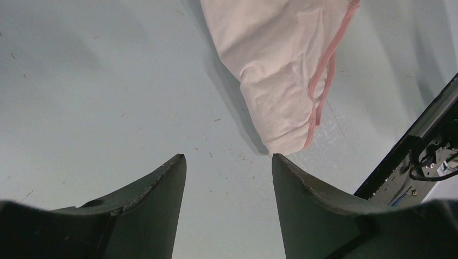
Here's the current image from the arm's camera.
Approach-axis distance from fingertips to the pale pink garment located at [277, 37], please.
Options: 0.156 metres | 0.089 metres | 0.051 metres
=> 0.156 metres
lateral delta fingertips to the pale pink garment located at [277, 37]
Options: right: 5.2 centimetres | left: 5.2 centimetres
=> right: 5.2 centimetres
